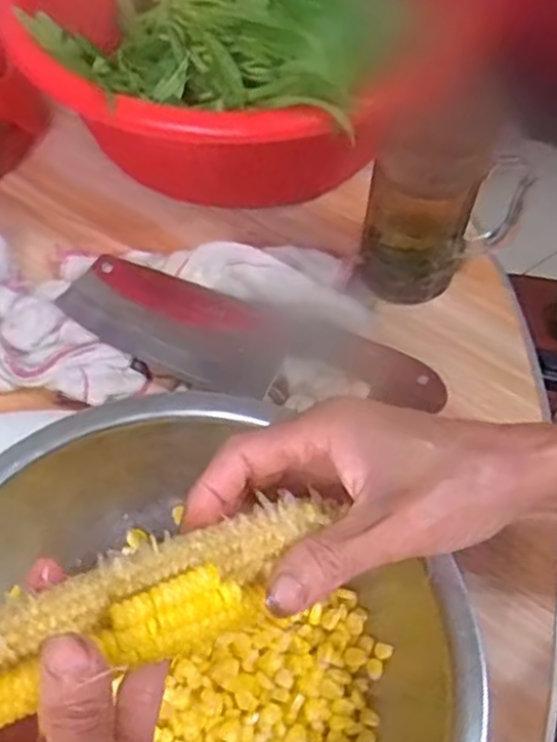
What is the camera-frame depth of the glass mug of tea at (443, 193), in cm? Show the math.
Opposite edges: (356, 270), (508, 128)
True span parallel to the image plane ≈ 14.7 cm
Span in the image = √((508 - 356)² + (270 - 128)²) = 208 px
Focal length ≈ 730 px
Distance from the camera = focal length × true span / span in the image = 730 × 14.7 / 208 = 51.6 cm
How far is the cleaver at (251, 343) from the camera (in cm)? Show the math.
Opposite edges: (60, 296), (444, 407)
True span parallel to the image plane ≈ 29.2 cm
Span in the image = √((444 - 60)² + (407 - 296)²) = 400 px
Distance from the camera = focal length × true span / span in the image = 730 × 29.2 / 400 = 53.3 cm
